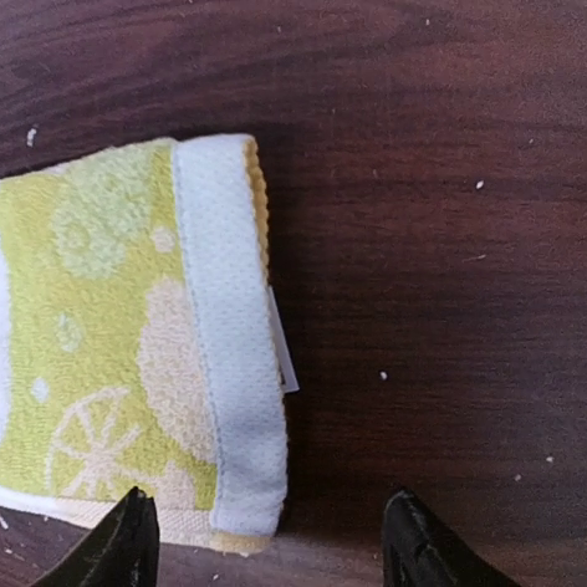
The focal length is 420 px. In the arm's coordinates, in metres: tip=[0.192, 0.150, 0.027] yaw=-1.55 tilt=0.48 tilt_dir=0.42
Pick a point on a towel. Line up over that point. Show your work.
Towel: at (65, 341)
Going straight down, the gripper lands at: (276, 491)
Gap right in the picture ≈ -0.061 m
Gap up in the picture ≈ 0.039 m
Picture right, in the arm's axes = (cos(yaw), sin(yaw)) = (cos(-1.55), sin(-1.55)) = (0.021, -1.000)
Picture up, in the arm's axes = (-sin(yaw), cos(yaw)) = (1.000, 0.021)
Move = gap right × picture right + gap up × picture up = -0.061 × (0.021, -1.000) + 0.039 × (1.000, 0.021) = (0.038, 0.062) m
Target = tip + move = (0.192, 0.150) + (0.038, 0.062) = (0.230, 0.212) m
Length of the move = √(0.038² + 0.062²) = 0.073 m
Lined up already (within 0.02 m)? 0.073 ≥ 0.02, so no
